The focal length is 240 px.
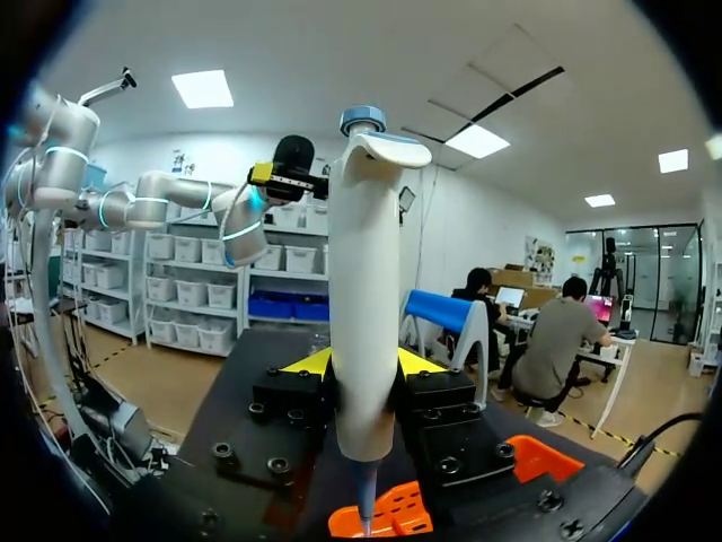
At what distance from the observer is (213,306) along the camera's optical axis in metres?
1.96

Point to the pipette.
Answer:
(363, 316)

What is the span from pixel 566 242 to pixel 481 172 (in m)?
3.65

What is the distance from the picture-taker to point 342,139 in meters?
2.75

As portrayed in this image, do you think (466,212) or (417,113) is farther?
(466,212)

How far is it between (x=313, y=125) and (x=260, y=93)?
2.667 feet

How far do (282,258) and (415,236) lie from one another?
1709mm

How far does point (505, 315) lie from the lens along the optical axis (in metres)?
1.77

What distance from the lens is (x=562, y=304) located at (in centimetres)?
113.2

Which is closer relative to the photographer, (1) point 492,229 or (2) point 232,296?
(2) point 232,296

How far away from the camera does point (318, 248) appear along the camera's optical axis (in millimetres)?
2541

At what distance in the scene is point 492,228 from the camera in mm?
3506

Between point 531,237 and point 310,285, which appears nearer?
point 310,285

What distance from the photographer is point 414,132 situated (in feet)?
7.95

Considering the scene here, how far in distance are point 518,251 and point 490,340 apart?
2583 mm

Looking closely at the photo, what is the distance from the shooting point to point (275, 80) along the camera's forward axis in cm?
155.4

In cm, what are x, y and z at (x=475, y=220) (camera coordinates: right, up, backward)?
(169.9, 66.8, -338.6)

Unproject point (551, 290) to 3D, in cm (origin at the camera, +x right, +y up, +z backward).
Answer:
(286.2, -41.6, -285.3)
